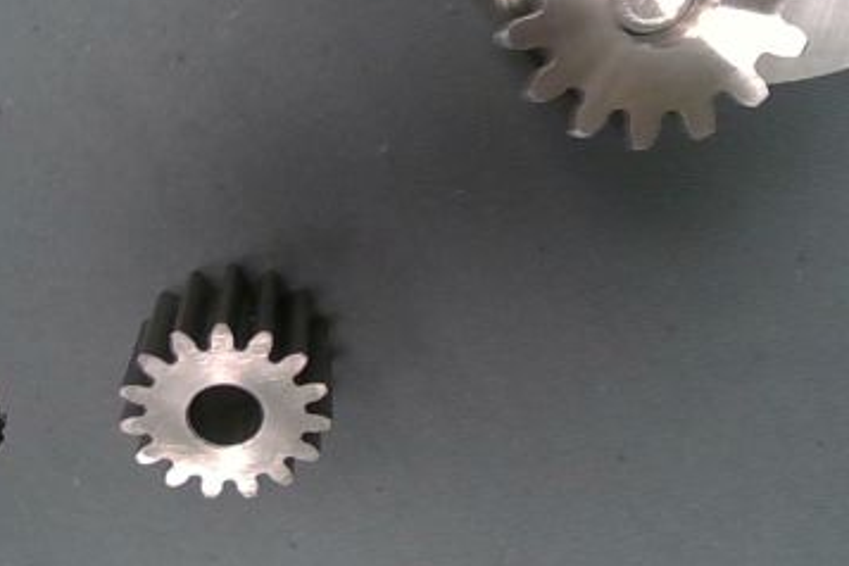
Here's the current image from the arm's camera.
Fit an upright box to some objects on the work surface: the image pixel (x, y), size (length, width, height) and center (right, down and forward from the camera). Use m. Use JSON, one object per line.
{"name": "small metal gear", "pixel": [227, 381], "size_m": [0.042, 0.040, 0.022], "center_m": [-0.041, 0.021, 0.196]}

